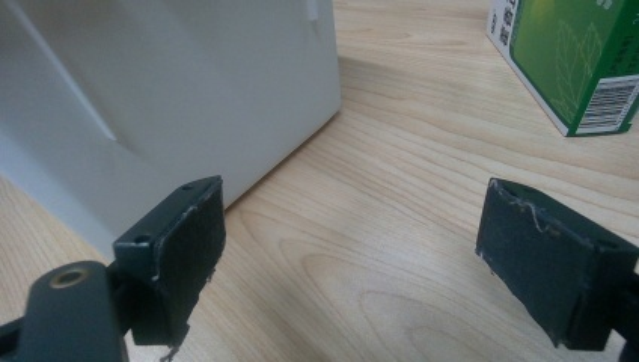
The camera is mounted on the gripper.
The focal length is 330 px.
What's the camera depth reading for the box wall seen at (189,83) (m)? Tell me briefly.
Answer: Maybe 0.123 metres.
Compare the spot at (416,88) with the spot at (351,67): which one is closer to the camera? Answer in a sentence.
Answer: That's the spot at (416,88).
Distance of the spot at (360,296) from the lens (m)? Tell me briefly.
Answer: 0.127 metres.
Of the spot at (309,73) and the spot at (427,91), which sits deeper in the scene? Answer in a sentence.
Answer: The spot at (427,91) is deeper.
